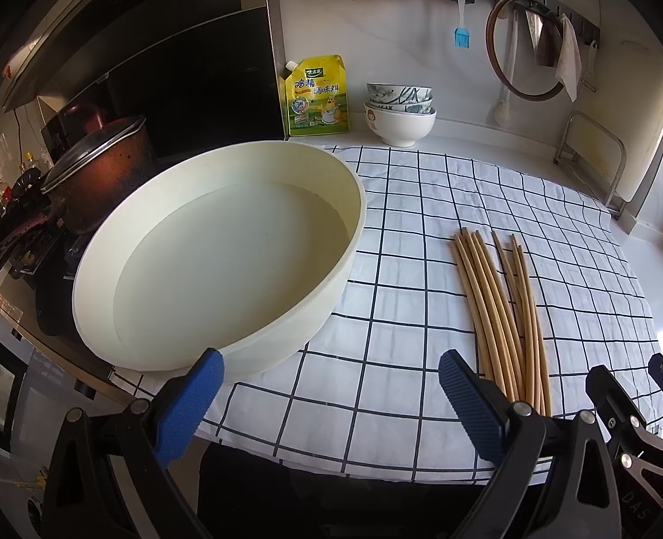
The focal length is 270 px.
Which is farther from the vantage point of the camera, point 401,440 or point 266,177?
point 266,177

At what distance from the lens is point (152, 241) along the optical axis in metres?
0.276

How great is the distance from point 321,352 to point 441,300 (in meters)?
0.119

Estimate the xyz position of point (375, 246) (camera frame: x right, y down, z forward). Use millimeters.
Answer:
(46, -24, 279)

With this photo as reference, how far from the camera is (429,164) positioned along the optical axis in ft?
1.273

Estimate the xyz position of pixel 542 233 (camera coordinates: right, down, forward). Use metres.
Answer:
(0.297, -0.053, 0.289)

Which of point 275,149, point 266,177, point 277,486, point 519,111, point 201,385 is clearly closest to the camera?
point 201,385

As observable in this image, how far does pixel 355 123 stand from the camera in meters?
0.516

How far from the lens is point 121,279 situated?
23.7 centimetres

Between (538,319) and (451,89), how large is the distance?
0.491 metres

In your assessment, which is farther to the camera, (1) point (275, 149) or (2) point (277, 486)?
(1) point (275, 149)

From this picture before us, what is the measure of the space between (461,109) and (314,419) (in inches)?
24.45

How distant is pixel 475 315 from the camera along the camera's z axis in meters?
0.214

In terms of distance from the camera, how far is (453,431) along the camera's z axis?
0.152m

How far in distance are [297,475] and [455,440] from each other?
11.3 centimetres

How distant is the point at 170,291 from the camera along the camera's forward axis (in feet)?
0.734

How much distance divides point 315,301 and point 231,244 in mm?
153

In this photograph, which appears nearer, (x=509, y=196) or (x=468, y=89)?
(x=509, y=196)

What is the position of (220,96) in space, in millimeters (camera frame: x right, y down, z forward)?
(-222, -347, 421)

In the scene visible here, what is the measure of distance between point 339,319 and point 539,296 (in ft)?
0.713

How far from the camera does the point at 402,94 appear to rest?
1.172 feet

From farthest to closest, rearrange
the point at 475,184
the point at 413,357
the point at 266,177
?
the point at 475,184 > the point at 266,177 > the point at 413,357

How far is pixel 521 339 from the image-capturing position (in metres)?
0.195
